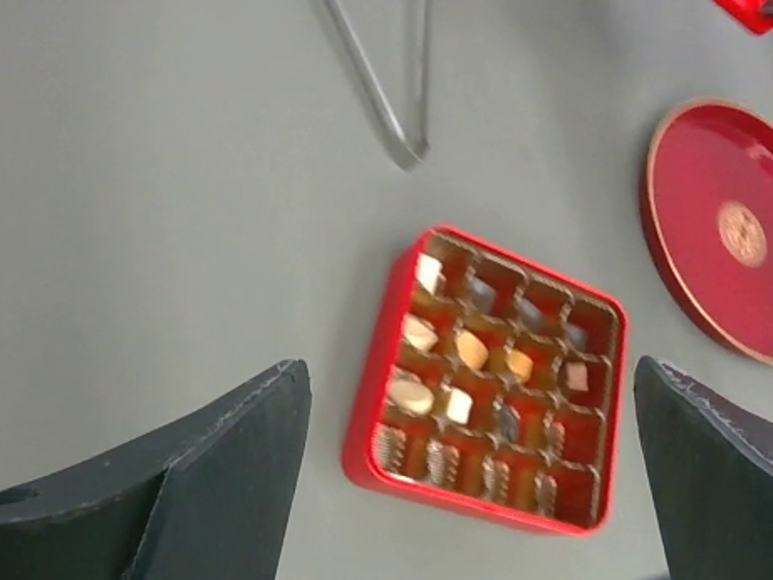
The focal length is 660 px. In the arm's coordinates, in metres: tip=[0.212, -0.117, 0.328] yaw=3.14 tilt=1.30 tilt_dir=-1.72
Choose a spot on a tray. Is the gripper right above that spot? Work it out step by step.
Tray: pixel (512, 446)
Going straight down, the gripper lands at: (247, 491)
Gap right in the picture ≈ 0.183 m
Gap up in the picture ≈ 0.039 m
Picture right, in the arm's axes = (cos(yaw), sin(yaw)) = (cos(3.14), sin(3.14)) = (-1.000, 0.002)
Picture up, in the arm's axes = (-sin(yaw), cos(yaw)) = (-0.002, -1.000)
Move = gap right * picture right + gap up * picture up = 0.183 * (-1.000, 0.002) + 0.039 * (-0.002, -1.000) = (-0.183, -0.039) m
New position = tip + move = (0.212, -0.117) + (-0.183, -0.039) = (0.029, -0.156) m
Length of the move = sqrt((-0.183)^2 + (-0.039)^2) = 0.187 m
Lined up (within 0.02 m)? 0.187 >= 0.02, so no
